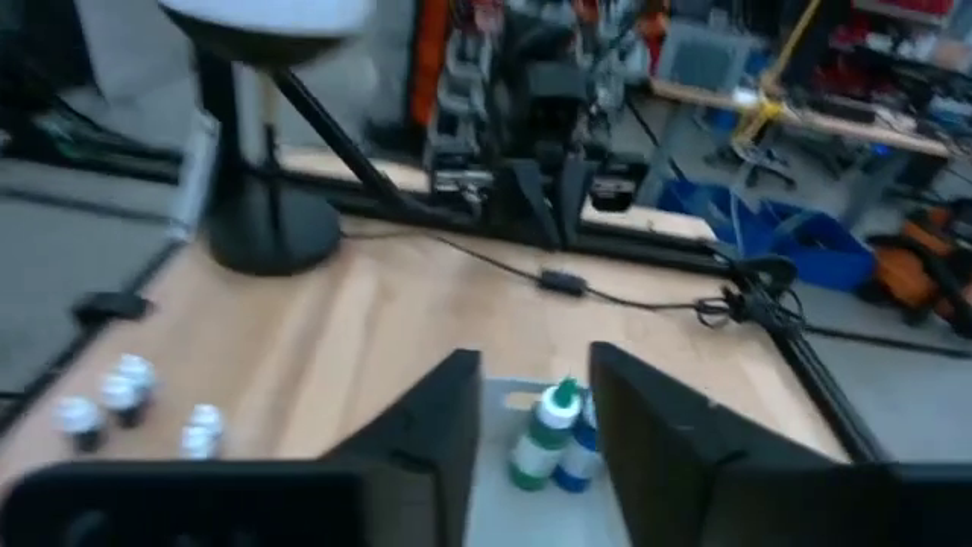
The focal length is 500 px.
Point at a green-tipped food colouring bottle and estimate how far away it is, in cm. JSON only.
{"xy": [538, 450], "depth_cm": 35.6}
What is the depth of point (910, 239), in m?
2.253
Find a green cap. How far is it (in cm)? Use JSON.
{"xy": [565, 392], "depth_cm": 33.7}
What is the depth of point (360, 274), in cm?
56.9
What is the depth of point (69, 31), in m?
2.580
